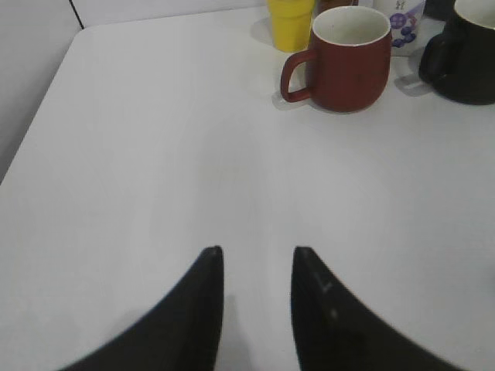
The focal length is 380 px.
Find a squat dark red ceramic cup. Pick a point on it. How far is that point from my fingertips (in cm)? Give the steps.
Where the fingertips would meet: at (256, 285), depth ≈ 12.0 cm
Squat dark red ceramic cup: at (347, 58), depth ≈ 36.5 cm
Forward = object depth − fingertip depth = 36.5 − 12.0 = 24.5 cm
Right of the fingertips ≈ 9.3 cm
Down from the fingertips ≈ -14.5 cm
Total distance = √(forward² + right² + down²) = √(24.5² + 9.3² + (-14.5)²) = 29.9 cm
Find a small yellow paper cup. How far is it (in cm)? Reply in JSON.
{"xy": [291, 22], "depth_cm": 47.6}
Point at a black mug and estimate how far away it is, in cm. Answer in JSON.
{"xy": [464, 54], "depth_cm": 37.7}
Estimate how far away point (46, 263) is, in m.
0.33
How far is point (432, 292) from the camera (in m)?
0.28
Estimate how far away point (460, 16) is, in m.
0.37
